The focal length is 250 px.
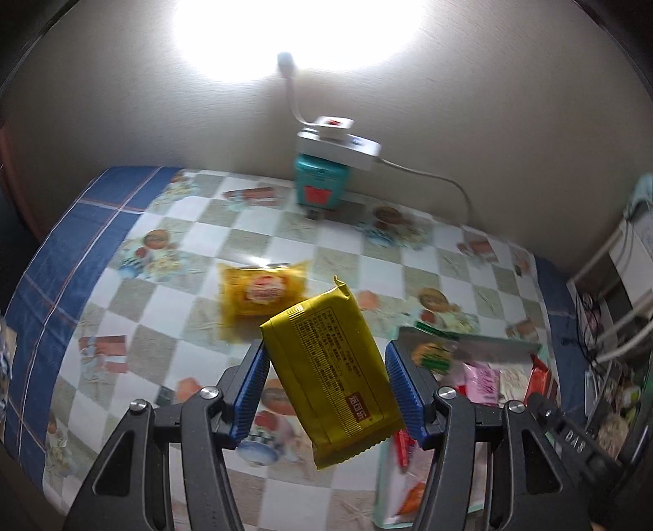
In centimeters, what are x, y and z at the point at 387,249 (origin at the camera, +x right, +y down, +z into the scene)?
(9.9, -4.9, 38.6)

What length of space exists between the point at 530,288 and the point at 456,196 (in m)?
0.252

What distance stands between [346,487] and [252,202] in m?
0.429

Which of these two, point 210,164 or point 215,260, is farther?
point 210,164

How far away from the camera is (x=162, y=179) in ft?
1.334

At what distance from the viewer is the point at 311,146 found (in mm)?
332

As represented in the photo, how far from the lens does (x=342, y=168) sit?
348mm

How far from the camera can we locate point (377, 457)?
21.6cm

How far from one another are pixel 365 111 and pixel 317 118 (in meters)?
0.077

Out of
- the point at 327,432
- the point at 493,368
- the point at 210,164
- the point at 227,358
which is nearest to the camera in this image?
the point at 327,432

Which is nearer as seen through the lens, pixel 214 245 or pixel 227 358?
pixel 227 358

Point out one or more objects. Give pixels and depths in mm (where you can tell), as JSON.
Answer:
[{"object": "mustard-yellow snack packet", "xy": [331, 376], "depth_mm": 107}, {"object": "yellow snack bag", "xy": [261, 292], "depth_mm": 267}, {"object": "white rack", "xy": [624, 294]}, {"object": "teal box", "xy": [320, 184], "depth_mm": 363}, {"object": "white power strip", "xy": [338, 149], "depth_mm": 324}]

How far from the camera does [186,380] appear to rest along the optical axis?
0.755 ft

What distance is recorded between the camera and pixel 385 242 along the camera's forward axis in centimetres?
39.6

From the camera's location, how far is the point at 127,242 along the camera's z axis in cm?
31.3

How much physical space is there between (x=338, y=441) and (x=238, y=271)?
0.216 meters

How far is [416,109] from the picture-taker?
12.14 inches

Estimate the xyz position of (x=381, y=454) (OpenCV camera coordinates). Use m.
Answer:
(0.060, 0.185, 0.217)
